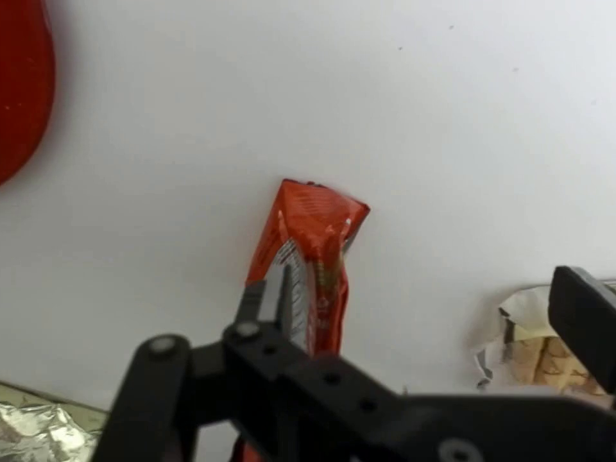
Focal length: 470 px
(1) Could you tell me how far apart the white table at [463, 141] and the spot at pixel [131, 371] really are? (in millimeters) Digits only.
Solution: 288
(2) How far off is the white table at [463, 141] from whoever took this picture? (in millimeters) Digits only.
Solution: 330
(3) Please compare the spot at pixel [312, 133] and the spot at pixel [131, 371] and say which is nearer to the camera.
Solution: spot at pixel [131, 371]
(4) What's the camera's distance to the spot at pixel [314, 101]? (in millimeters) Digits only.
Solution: 316
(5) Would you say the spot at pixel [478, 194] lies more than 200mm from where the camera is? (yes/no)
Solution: yes
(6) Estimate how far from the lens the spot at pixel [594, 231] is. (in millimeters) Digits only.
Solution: 367
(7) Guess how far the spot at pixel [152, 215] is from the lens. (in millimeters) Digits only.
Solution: 371
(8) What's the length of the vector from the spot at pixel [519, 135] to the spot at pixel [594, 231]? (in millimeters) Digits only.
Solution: 113
